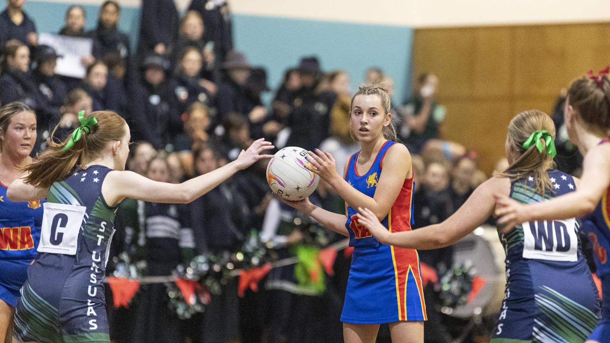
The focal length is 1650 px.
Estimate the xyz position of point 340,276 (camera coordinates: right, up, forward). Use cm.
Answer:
(39, -115, 1798)

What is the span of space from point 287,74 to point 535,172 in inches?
593

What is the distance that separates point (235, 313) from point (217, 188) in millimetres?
1322

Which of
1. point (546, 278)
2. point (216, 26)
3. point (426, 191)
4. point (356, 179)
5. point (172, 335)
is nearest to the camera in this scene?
point (546, 278)

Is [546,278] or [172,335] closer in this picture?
[546,278]

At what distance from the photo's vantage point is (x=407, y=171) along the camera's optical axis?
31.7ft

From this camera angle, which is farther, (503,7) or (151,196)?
(503,7)

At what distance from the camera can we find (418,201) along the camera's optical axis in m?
18.8

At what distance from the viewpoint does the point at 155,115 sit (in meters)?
19.2

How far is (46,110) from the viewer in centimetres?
1564

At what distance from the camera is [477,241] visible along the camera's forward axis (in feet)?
63.5

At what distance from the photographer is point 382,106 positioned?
32.7 feet

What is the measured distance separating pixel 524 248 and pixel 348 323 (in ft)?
5.66

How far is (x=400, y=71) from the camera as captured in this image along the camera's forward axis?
2809 centimetres

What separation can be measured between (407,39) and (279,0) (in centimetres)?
269

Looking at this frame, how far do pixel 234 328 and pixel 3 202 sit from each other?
664 centimetres

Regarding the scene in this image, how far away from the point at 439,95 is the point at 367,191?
59.7 feet

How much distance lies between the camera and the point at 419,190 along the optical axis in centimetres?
1900

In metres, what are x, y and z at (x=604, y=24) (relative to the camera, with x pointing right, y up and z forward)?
(4.66, 2.28, 25.61)

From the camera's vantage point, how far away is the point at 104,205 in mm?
8977

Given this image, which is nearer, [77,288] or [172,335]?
[77,288]

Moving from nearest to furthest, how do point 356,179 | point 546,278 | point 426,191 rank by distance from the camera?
1. point 546,278
2. point 356,179
3. point 426,191

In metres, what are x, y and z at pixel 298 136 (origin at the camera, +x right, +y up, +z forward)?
(-0.08, 0.44, 20.80)
